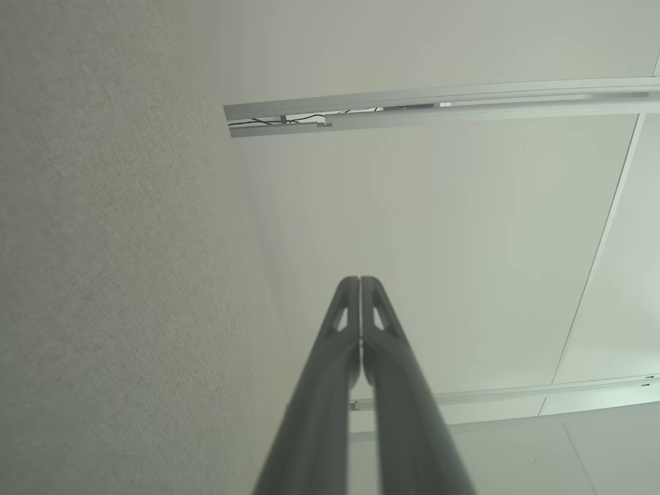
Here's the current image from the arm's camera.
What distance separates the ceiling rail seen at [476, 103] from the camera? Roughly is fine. Around 589 millimeters.
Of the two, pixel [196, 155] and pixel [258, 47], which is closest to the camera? The nearer one is pixel [196, 155].
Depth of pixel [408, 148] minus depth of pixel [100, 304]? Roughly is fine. Pixel [408, 148] is farther by 394 millimeters.
